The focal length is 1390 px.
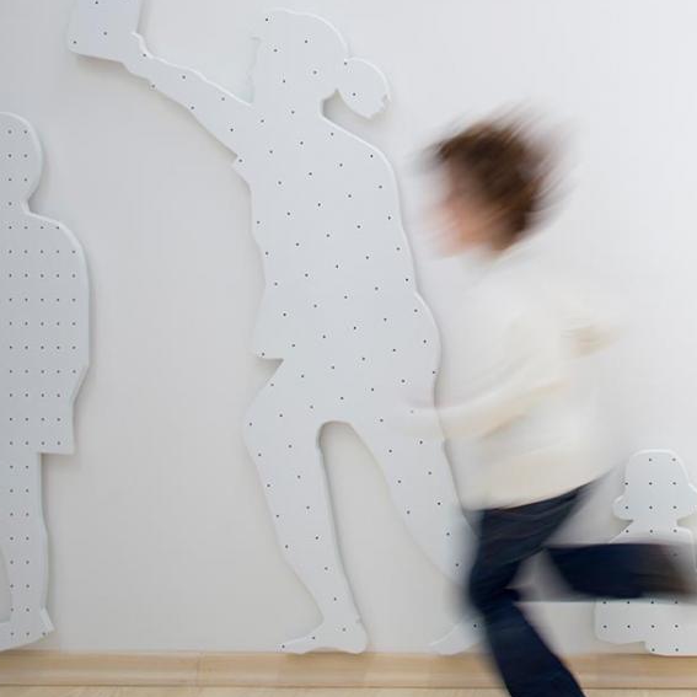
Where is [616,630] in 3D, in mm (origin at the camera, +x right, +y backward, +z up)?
(429, -2209, -450)

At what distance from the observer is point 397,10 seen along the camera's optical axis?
7.27 feet

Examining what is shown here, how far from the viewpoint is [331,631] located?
2.27 m

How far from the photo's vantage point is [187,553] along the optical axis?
2.34 metres

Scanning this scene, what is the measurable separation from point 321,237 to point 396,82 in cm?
27

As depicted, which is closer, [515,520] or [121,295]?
[515,520]

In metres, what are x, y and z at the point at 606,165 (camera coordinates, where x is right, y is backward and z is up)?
(0.41, -2.18, 0.29)

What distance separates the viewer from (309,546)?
2.27m

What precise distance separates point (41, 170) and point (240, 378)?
48cm

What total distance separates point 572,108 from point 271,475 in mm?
762

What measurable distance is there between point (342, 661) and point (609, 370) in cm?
65

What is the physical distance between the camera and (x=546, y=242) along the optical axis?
2185 millimetres

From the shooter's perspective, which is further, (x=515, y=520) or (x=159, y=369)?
(x=159, y=369)

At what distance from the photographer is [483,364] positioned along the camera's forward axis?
7.29 feet

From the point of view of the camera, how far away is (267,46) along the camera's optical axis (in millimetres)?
2233

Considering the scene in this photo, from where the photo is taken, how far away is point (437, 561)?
88.0 inches

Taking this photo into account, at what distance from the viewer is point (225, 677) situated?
7.62ft

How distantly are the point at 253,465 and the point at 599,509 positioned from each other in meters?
0.57

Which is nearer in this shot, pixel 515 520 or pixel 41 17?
pixel 515 520

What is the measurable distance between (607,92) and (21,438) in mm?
1121

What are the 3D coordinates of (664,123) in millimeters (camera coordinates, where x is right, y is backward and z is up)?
(495, -2170, 352)
